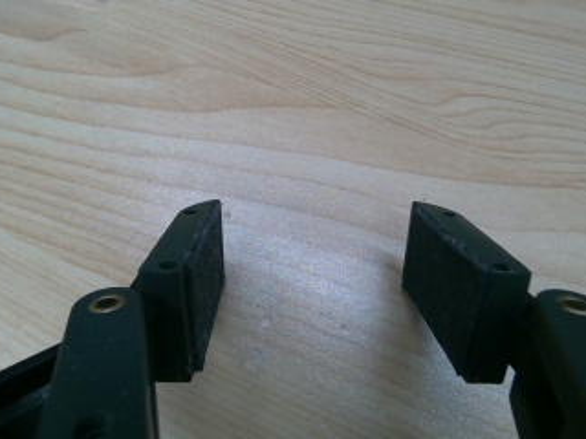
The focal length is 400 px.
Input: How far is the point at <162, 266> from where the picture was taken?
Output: Approximately 69 millimetres
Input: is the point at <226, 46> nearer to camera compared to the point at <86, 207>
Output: No
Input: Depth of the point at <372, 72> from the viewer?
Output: Approximately 152 millimetres
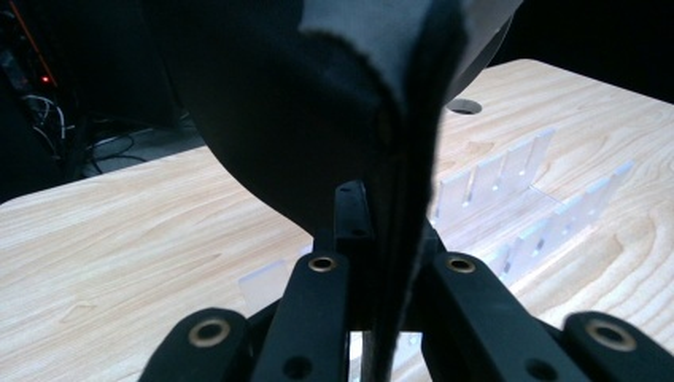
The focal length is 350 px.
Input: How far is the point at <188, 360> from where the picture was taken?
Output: Approximately 52 millimetres
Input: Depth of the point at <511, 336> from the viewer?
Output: Approximately 55 millimetres
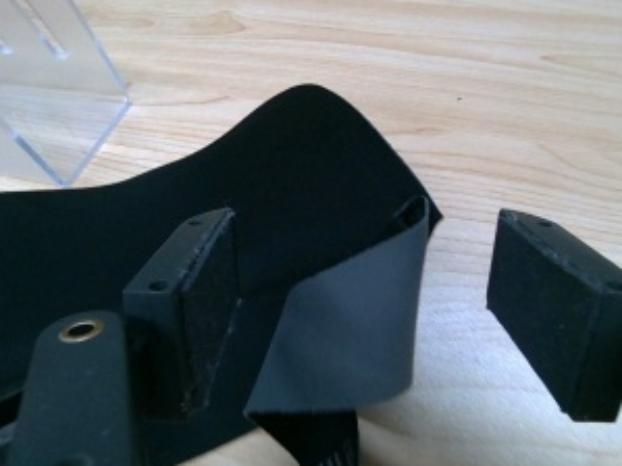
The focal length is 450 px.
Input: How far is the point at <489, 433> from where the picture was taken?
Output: Approximately 142 millimetres
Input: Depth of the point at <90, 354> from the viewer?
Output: Approximately 64 millimetres
